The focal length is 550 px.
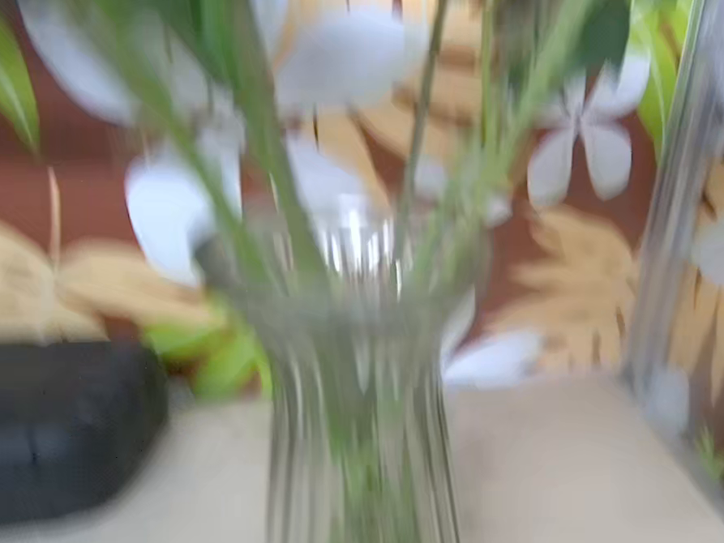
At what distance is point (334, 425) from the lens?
0.193m

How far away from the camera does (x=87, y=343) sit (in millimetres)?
466

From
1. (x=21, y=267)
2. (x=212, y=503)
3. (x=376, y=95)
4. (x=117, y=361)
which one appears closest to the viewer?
(x=212, y=503)

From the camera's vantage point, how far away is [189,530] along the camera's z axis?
37.4 cm

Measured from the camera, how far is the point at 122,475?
390 mm

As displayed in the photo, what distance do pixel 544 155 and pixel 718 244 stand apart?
17.6 cm

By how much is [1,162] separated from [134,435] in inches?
8.22

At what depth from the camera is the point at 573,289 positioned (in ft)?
1.732

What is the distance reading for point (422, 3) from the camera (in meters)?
0.444

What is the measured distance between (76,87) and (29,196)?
3.32 inches

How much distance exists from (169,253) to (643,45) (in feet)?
1.405

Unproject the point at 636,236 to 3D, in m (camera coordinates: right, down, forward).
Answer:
(0.276, -0.036, 0.513)

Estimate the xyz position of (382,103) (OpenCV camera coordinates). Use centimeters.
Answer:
(2.2, -12.3, 46.8)

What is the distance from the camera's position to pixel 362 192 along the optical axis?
0.490 meters

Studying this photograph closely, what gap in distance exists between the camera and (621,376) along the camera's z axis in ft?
1.806

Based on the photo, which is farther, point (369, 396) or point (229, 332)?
point (229, 332)

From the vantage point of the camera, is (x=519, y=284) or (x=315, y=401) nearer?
(x=315, y=401)

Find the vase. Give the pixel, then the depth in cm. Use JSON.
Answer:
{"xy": [363, 526], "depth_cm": 20.6}
